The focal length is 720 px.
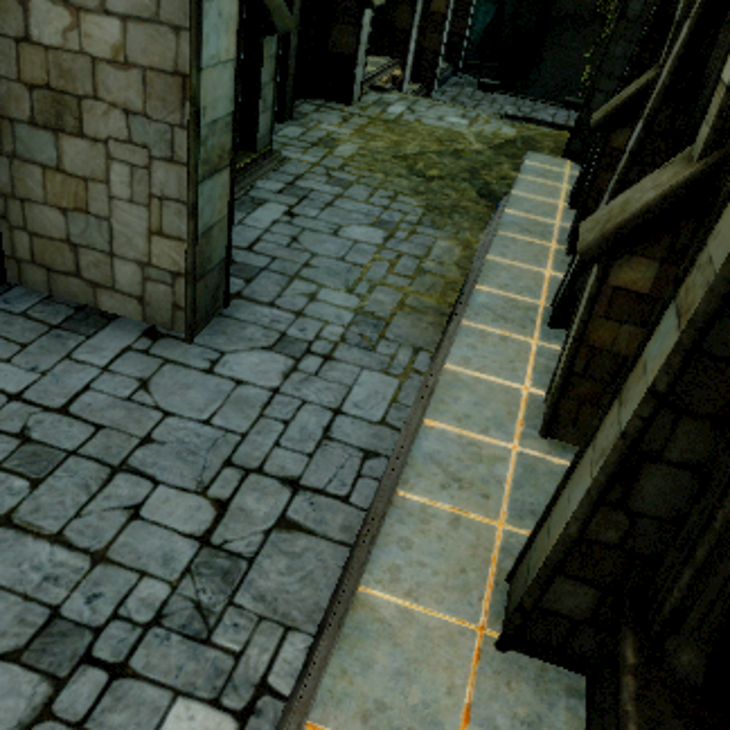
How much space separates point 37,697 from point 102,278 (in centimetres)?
495

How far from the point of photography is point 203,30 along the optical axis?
660 centimetres

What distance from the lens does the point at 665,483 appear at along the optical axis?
4.11 meters

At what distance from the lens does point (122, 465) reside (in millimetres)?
6487

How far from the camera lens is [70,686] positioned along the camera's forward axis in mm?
4736

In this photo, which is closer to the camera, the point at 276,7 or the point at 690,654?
the point at 690,654

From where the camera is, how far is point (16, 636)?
4.96 metres

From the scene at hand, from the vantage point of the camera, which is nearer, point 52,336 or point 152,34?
point 152,34

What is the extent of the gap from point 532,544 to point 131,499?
132 inches

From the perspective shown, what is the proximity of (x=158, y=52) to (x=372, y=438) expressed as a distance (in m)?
4.29

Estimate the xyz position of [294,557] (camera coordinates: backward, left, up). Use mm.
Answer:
(-5900, 579, -1567)

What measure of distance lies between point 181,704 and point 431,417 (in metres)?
3.57

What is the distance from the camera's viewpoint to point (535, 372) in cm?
830

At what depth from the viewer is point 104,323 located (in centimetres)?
838

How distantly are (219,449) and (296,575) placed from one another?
1.64 metres

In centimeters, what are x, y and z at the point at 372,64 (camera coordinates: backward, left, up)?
(-2203, -24, 926)

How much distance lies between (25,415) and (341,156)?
9.76m

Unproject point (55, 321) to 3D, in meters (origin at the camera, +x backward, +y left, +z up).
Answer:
(-8.26, 3.57, 0.51)

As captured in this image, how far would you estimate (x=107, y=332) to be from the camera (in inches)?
324

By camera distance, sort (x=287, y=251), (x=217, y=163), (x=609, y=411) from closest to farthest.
(x=609, y=411) → (x=217, y=163) → (x=287, y=251)

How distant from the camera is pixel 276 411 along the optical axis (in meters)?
7.48

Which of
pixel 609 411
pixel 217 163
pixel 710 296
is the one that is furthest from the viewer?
pixel 217 163

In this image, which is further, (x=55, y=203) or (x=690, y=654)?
(x=55, y=203)
